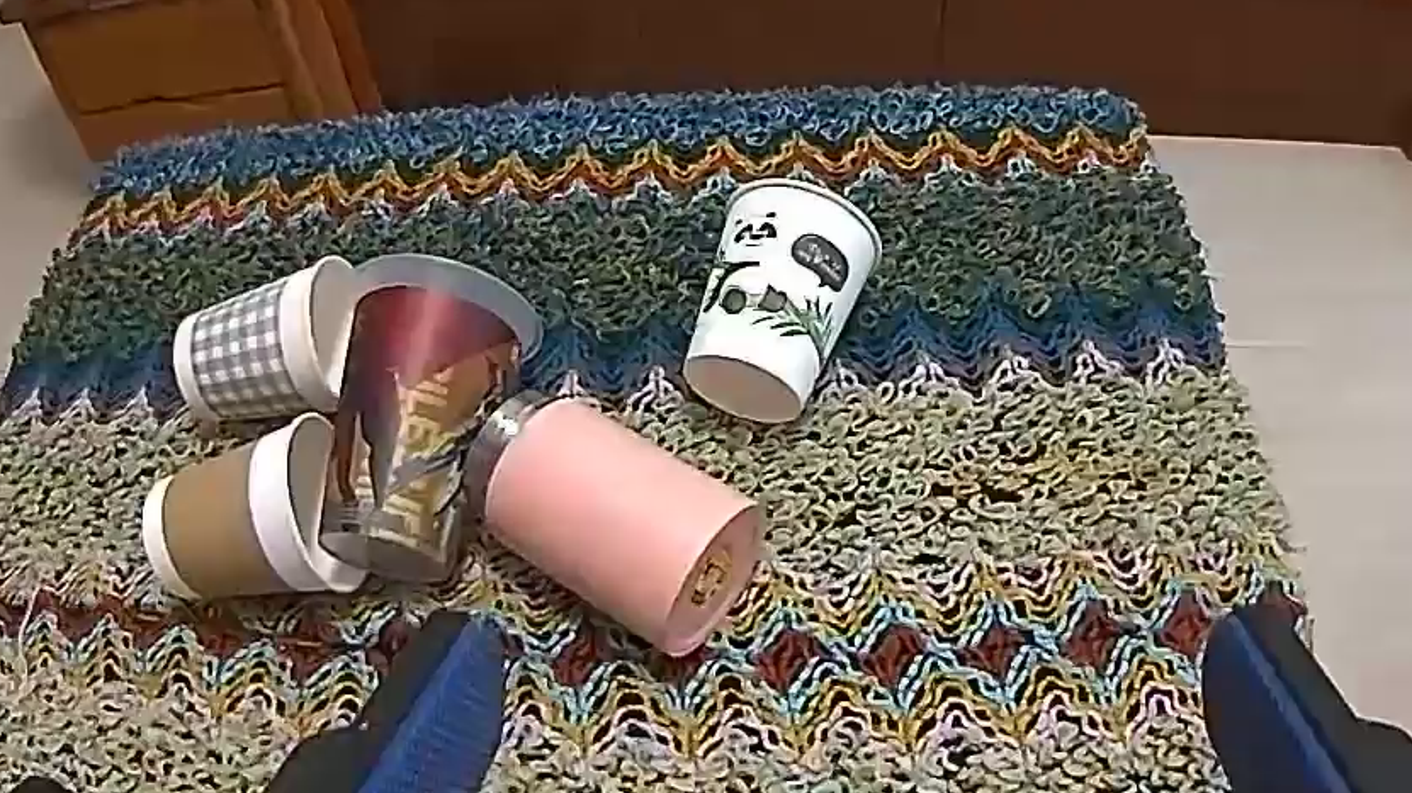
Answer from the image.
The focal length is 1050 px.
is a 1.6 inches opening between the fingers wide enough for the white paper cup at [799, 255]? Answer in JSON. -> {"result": false}
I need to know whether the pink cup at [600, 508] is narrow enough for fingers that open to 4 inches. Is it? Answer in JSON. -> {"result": true}
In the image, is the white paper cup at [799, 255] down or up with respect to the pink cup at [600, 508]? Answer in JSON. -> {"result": "up"}
